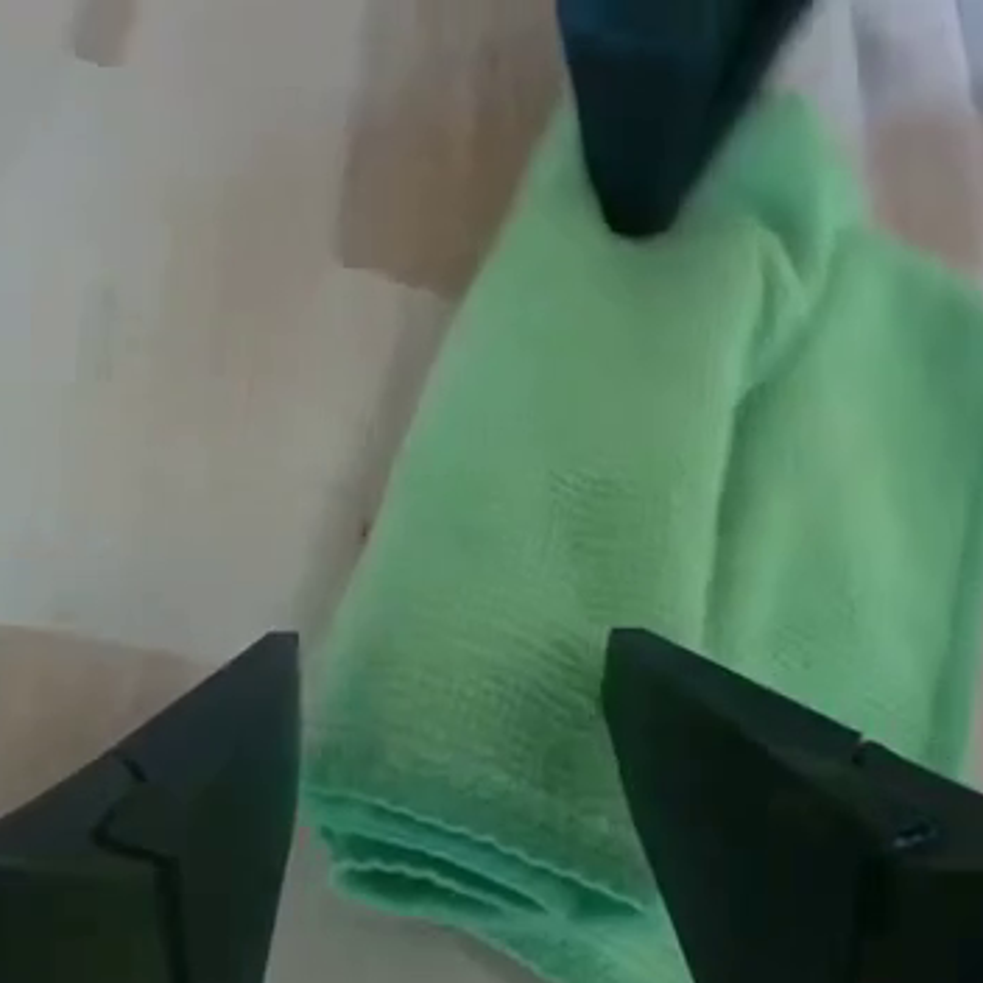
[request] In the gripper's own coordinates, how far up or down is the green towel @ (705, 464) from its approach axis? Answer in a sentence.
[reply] In the wrist view, the vertical jog that puts the tool tip in line with the green towel is 10 millimetres up.
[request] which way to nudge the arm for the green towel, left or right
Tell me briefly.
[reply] The green towel is positioned to the gripper's right.
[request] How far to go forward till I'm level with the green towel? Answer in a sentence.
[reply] Along where the gripper points, the separation between its tips and the green towel is 44 millimetres.
